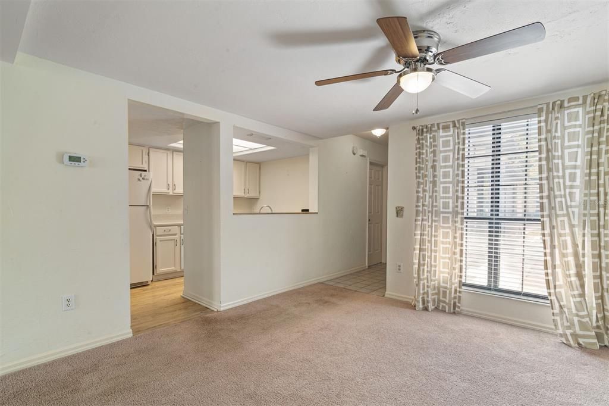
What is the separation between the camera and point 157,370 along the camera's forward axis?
2164mm

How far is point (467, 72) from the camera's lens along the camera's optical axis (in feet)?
7.88

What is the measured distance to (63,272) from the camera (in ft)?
7.71

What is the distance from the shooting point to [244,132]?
3.88 meters

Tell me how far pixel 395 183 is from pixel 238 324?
258 cm

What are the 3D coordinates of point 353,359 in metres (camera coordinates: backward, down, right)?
(-2.34, 1.24, 0.39)

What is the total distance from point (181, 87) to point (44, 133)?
1106 mm

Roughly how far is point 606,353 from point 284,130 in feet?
13.1

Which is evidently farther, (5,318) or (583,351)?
(583,351)

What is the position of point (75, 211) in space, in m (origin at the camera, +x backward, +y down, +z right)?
(-2.41, 0.07, -1.87)

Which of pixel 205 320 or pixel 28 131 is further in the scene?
pixel 205 320

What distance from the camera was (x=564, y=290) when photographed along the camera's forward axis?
2695mm

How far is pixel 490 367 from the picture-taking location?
7.32ft

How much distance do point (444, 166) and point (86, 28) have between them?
11.3 feet

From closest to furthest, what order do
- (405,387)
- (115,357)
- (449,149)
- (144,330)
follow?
(405,387)
(115,357)
(144,330)
(449,149)

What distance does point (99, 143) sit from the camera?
8.29 ft

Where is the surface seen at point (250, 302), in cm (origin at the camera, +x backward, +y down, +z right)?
(-371, 125, -67)

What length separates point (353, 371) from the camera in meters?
2.17

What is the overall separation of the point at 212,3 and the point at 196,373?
2.38m

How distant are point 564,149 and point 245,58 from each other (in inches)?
116

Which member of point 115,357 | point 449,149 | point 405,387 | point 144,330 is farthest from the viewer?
point 449,149

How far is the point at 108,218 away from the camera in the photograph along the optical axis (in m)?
2.58

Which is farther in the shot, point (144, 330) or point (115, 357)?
point (144, 330)
